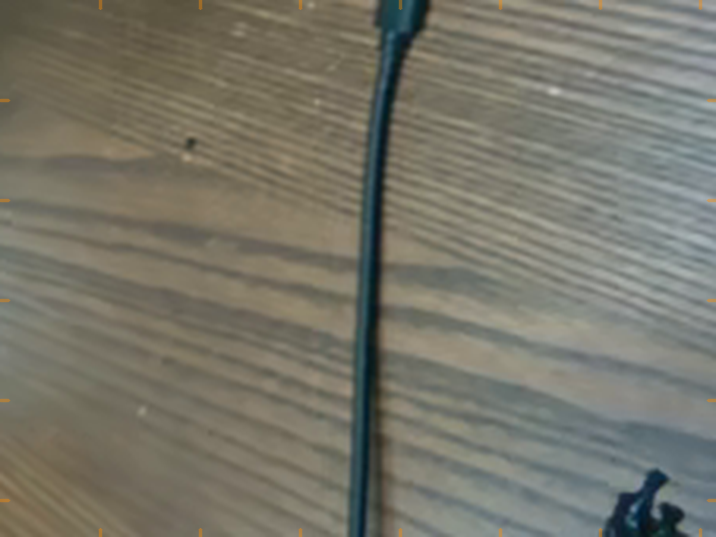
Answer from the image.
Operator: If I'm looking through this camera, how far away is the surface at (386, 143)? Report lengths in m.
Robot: 0.273 m
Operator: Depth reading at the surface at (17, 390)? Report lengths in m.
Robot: 0.362 m
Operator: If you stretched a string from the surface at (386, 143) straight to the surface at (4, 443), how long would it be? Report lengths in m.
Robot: 0.193 m
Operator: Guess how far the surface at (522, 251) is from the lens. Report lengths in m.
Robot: 0.258 m
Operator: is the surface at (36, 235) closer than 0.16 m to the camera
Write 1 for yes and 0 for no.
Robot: 0
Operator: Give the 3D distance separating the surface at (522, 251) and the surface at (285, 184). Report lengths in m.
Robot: 0.069 m
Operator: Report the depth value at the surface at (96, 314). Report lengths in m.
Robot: 0.336 m
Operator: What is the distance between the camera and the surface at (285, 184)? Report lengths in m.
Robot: 0.292 m
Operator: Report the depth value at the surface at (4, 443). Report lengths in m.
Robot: 0.367 m
